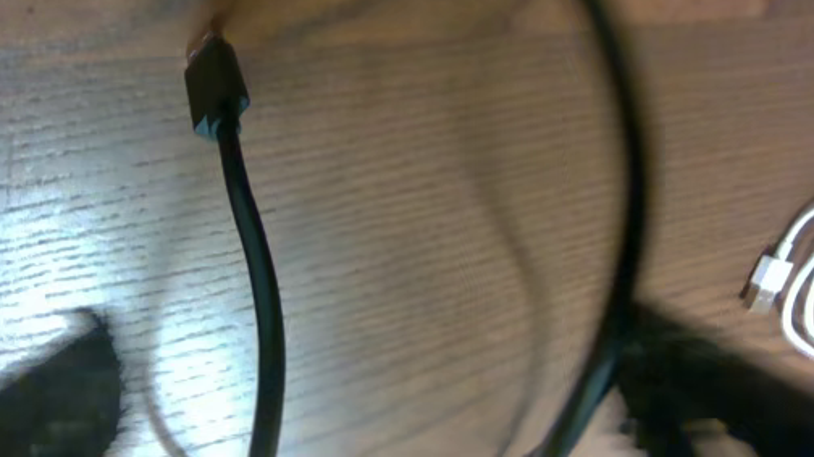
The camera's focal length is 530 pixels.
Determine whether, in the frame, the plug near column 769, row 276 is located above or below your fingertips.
above

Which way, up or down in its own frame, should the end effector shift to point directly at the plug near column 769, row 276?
down

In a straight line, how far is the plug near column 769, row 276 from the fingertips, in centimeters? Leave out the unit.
23.4

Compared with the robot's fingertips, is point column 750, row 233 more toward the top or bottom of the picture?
top

